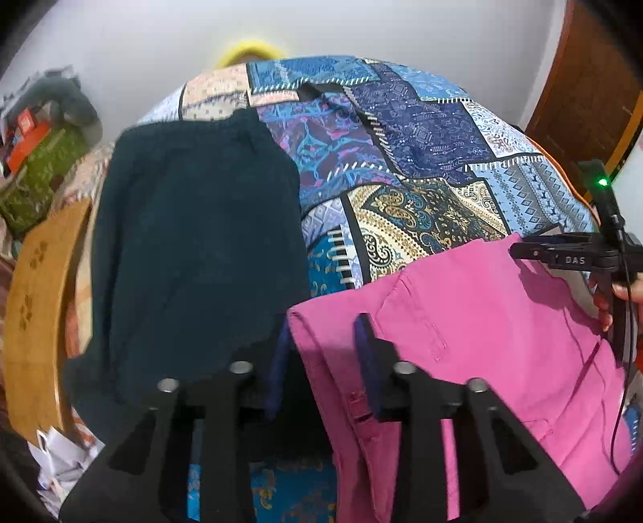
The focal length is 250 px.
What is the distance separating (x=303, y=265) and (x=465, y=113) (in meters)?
0.42

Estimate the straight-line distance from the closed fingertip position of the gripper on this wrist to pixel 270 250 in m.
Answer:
0.05

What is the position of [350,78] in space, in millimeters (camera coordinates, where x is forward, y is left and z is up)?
(382, -54, 347)

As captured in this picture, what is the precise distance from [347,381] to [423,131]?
0.39 metres

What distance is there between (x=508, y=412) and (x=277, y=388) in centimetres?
7.3

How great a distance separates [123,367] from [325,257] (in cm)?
18.4

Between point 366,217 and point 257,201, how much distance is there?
3.27 inches

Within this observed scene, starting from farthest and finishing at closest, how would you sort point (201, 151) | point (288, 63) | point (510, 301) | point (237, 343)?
1. point (288, 63)
2. point (201, 151)
3. point (510, 301)
4. point (237, 343)

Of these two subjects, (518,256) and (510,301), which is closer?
(510,301)

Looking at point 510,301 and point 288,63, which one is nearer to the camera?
point 510,301

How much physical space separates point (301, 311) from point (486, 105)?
207.0 centimetres

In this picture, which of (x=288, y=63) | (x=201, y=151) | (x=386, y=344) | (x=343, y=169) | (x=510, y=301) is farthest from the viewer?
(x=288, y=63)

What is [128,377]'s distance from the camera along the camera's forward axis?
0.13 m

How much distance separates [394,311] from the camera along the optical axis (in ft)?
0.42

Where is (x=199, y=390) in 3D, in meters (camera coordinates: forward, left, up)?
(0.063, 0.039, -0.042)

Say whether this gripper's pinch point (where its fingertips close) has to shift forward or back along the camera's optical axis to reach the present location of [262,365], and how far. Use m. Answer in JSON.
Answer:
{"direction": "back", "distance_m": 0.053}

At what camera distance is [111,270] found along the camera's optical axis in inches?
5.97

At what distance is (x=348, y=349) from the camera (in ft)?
0.35

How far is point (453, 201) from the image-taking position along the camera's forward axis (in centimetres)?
24.6

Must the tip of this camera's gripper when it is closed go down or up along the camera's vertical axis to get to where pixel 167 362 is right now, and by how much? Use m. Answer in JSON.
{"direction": "down", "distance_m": 0.033}

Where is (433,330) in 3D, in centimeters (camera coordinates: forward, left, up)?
(12.4, -6.2, -4.0)

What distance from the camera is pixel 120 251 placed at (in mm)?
160

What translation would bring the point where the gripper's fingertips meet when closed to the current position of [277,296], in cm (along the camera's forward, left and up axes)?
(0.2, 2.4, 1.4)

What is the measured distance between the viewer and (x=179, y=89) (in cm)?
35.7

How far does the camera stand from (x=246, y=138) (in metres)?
0.21

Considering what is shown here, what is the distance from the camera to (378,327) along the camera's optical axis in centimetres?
11.9

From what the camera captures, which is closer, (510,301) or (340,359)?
(340,359)
